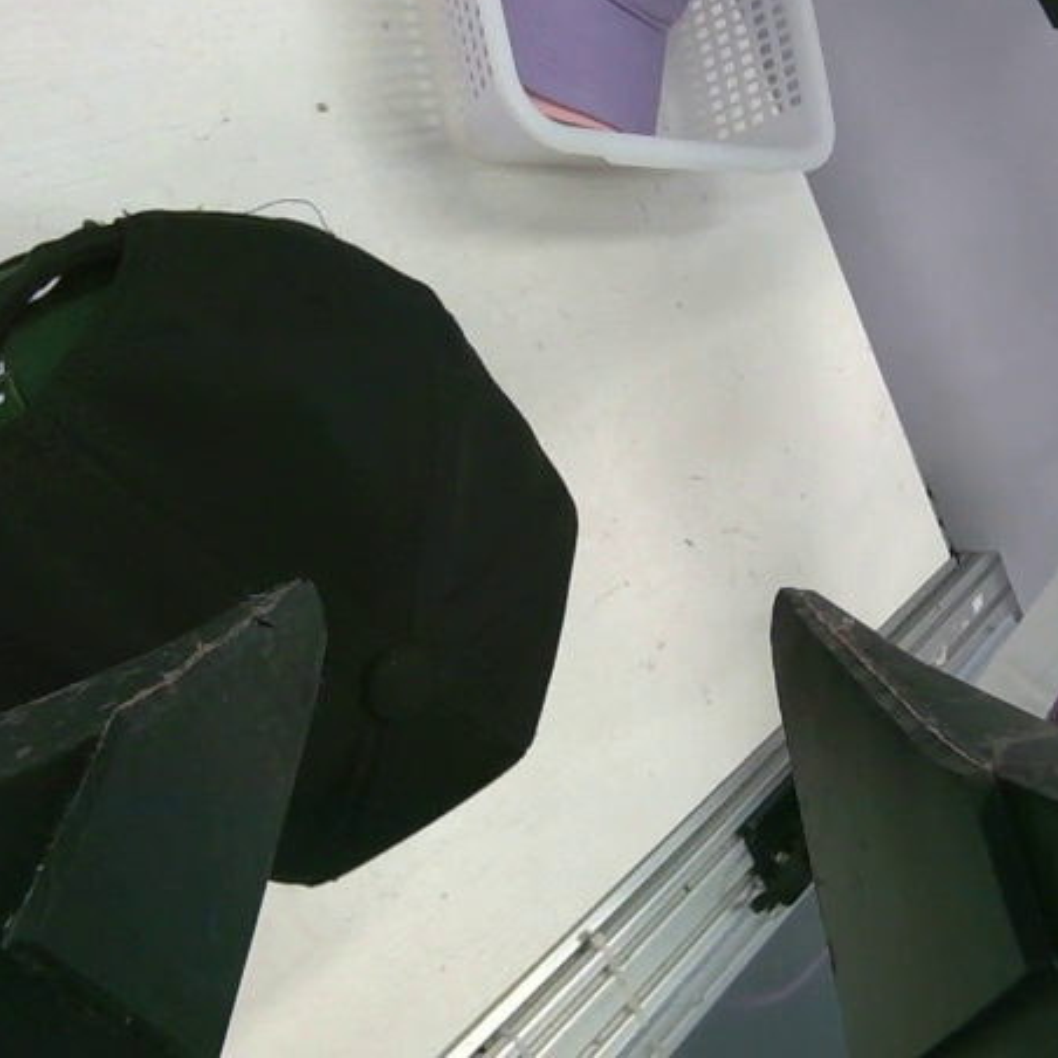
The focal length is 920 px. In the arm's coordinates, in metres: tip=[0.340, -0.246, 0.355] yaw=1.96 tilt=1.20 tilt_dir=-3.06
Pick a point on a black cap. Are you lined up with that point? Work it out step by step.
Black cap: pixel (263, 413)
Spot straight below the gripper: (347, 634)
Gap right in the picture: about -0.021 m
Gap up in the picture: about 0.051 m
Picture right, in the arm's axes = (cos(yaw), sin(yaw)) = (cos(1.96), sin(1.96)) = (-0.379, 0.925)
Picture up, in the arm's axes = (-sin(yaw), cos(yaw)) = (-0.925, -0.379)
Move = gap right * picture right + gap up * picture up = -0.021 * (-0.379, 0.925) + 0.051 * (-0.925, -0.379) = (-0.039, -0.039) m
New position = tip + move = (0.340, -0.246) + (-0.039, -0.039) = (0.301, -0.285) m
Distance to move = sqrt((-0.039)^2 + (-0.039)^2) = 0.055 m
Lined up (within 0.02 m)? 0.055 >= 0.02, so no
